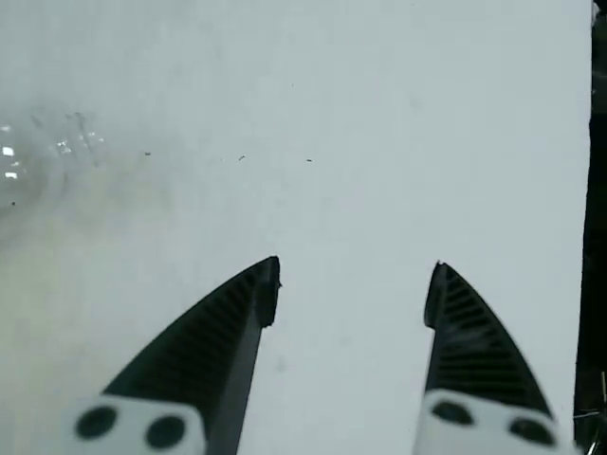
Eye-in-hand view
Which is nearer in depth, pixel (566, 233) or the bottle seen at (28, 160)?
the bottle seen at (28, 160)

